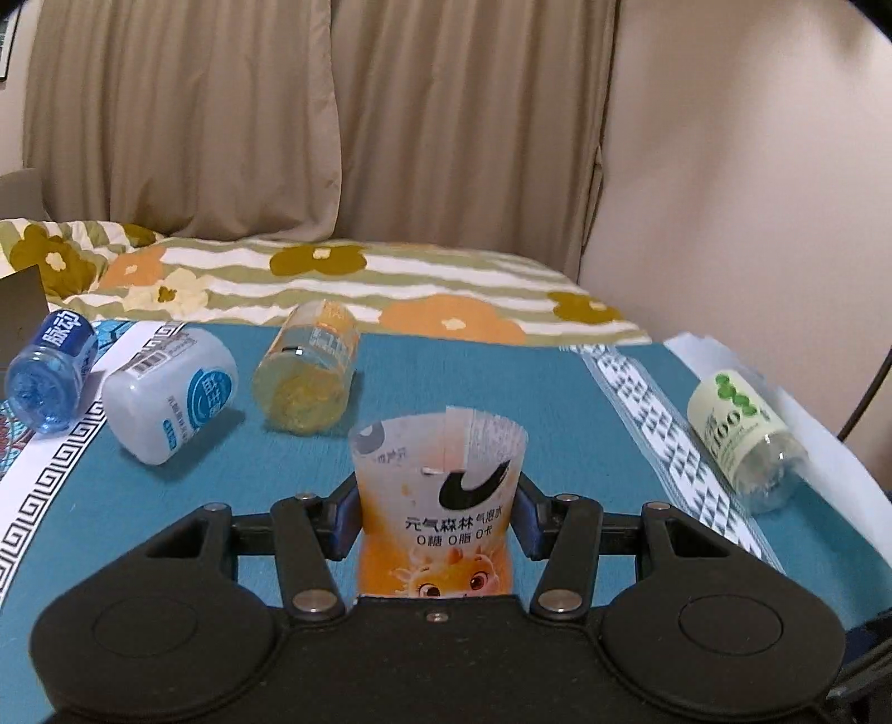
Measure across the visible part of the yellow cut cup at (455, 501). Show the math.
Real size ≈ 4.3 cm
Edges: (361, 506), (513, 499)
Size in pixels = √((513 − 361)² + (506 − 499)²) = 152 px
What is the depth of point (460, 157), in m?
1.19
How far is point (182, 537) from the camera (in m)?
0.08
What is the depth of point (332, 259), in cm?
98.5
